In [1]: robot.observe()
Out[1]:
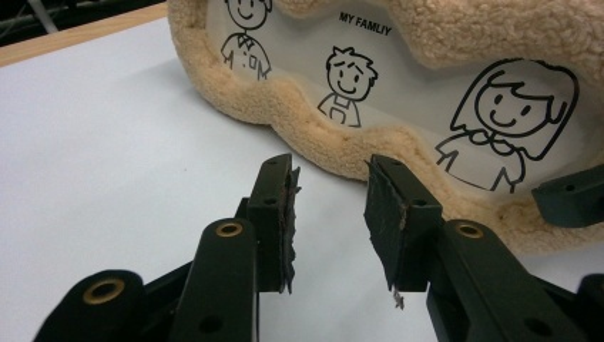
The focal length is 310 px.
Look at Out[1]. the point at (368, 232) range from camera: 185 mm
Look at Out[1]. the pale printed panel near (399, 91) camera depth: 175 mm
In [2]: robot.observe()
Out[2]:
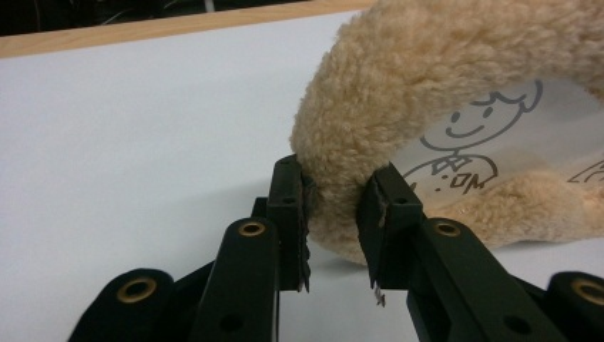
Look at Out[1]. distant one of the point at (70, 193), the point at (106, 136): the point at (106, 136)
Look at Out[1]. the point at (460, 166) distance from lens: 173 mm
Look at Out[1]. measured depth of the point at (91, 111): 250 mm
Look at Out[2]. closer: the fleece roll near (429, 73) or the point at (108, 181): the fleece roll near (429, 73)
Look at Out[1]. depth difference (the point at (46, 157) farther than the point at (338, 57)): 30 mm
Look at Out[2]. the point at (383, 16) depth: 84 mm
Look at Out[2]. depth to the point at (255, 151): 210 mm
